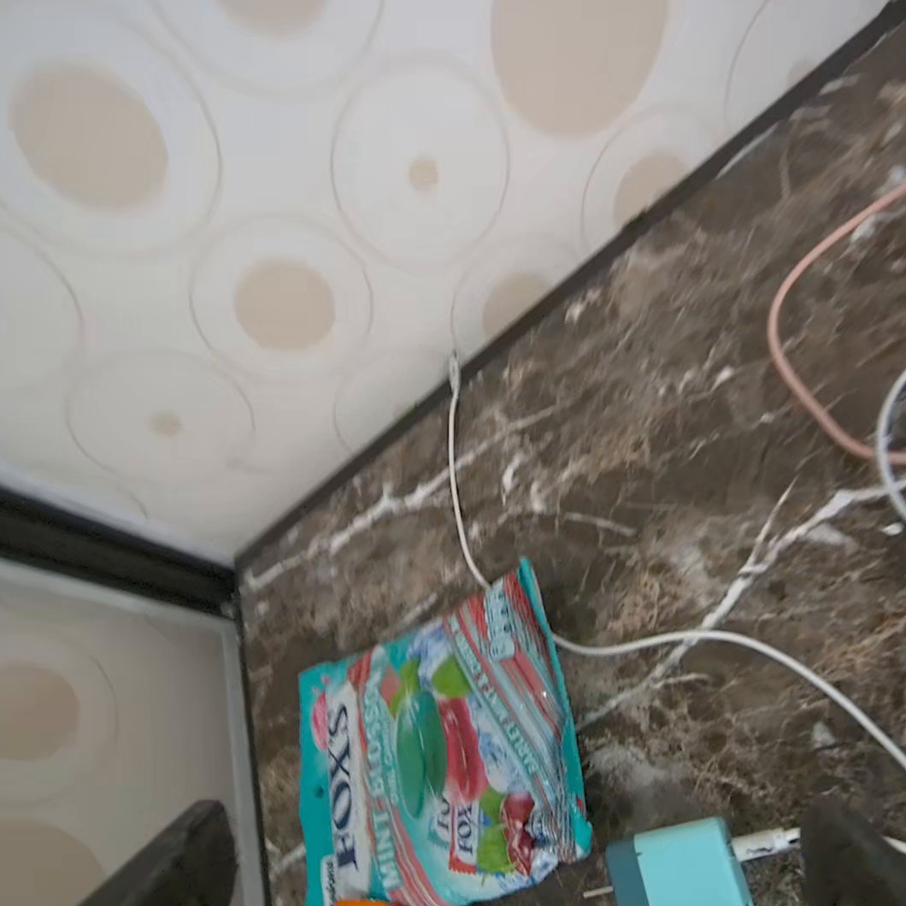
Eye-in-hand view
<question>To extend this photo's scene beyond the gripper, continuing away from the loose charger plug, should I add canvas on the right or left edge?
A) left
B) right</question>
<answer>A</answer>
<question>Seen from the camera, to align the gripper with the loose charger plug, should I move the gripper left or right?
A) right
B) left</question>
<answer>A</answer>
